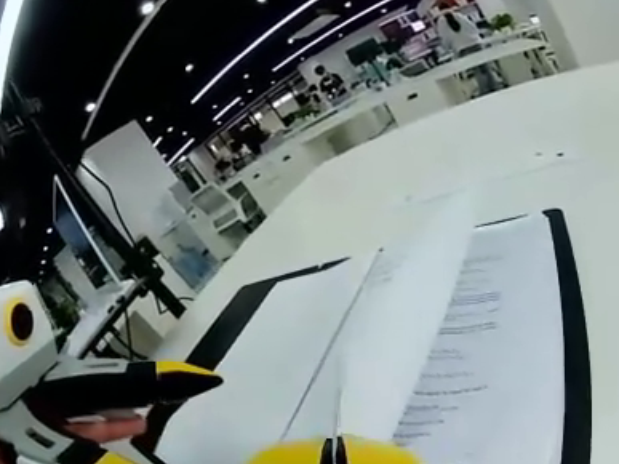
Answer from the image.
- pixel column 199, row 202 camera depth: 344.9cm.
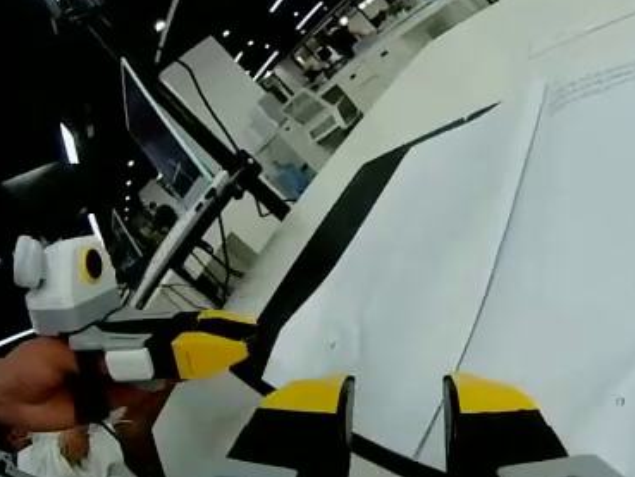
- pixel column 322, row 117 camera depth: 321.5cm.
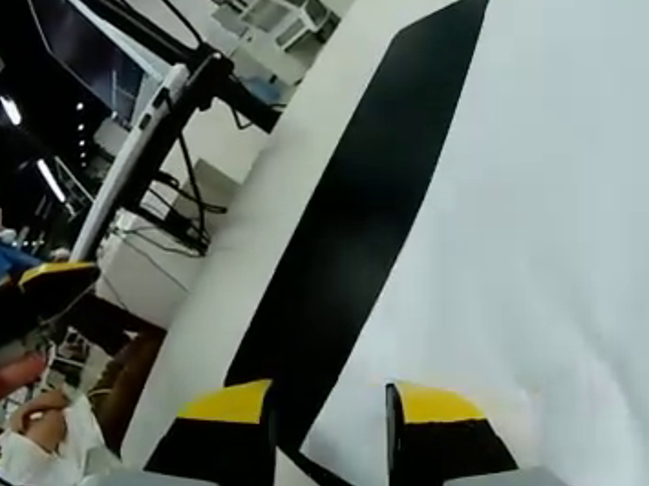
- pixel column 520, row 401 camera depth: 8.9cm.
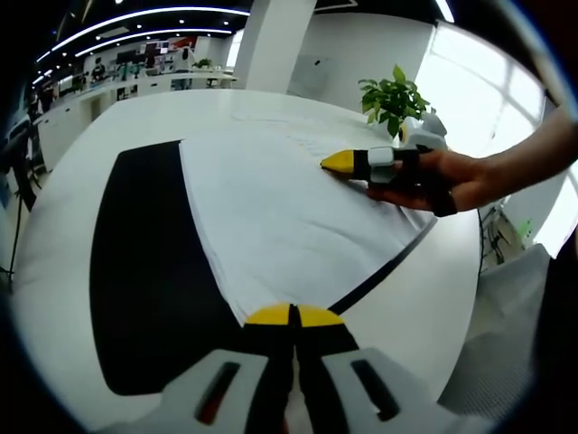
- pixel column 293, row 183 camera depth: 22.9cm.
